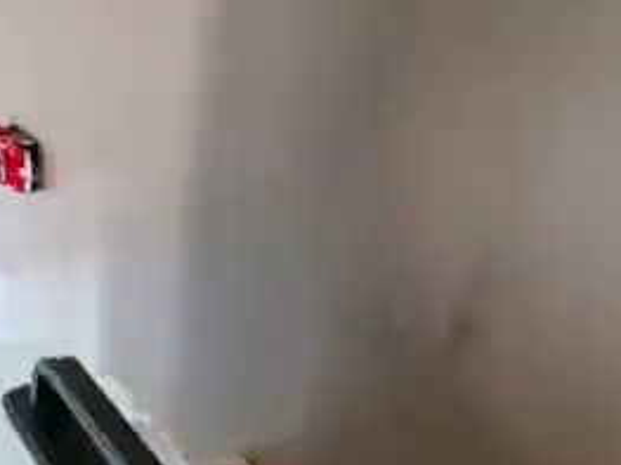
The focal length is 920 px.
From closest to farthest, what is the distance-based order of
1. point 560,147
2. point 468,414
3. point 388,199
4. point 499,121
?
1. point 560,147
2. point 499,121
3. point 468,414
4. point 388,199

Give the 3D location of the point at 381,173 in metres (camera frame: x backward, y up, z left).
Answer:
(-0.422, 0.026, -0.032)

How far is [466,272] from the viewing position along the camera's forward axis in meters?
0.379

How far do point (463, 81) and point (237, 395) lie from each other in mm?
266

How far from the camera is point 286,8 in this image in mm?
474

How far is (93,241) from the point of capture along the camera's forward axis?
741 millimetres

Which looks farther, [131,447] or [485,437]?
[485,437]

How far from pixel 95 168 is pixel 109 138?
0.132 ft

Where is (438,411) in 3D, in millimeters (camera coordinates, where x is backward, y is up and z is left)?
(-400, -80, -56)

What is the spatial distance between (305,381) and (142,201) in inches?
8.75

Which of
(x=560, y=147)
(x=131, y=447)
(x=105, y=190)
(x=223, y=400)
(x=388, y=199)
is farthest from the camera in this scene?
(x=105, y=190)

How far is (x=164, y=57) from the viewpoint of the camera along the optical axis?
598mm

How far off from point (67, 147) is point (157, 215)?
0.179 meters

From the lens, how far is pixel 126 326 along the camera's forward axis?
0.700m

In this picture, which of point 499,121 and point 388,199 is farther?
point 388,199

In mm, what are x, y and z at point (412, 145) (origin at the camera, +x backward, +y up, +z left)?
(-401, 37, -44)

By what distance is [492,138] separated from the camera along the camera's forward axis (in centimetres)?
36.1

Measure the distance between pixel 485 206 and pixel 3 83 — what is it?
2.171 ft

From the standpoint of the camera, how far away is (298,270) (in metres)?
0.487

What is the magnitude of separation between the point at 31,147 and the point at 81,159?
119 mm

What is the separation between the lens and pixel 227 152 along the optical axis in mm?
540

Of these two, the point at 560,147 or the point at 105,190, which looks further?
the point at 105,190

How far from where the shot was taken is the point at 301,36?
1.528 ft
